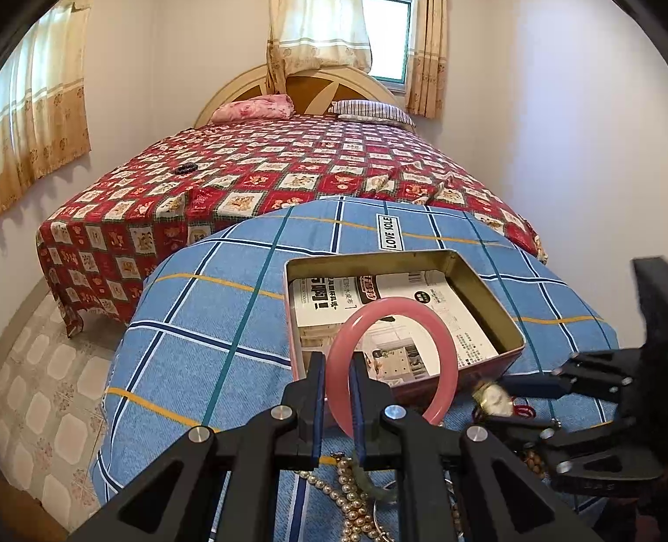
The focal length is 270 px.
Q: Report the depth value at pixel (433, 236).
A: I'd estimate 39.4 cm.
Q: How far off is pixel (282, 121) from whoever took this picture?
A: 165.2 cm, roughly.
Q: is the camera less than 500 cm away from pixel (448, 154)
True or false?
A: true
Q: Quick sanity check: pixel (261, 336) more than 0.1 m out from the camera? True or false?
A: true
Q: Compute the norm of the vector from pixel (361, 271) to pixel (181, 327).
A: Roughly 19.6 cm.
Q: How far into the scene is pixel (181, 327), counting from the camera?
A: Approximately 22.5 cm.
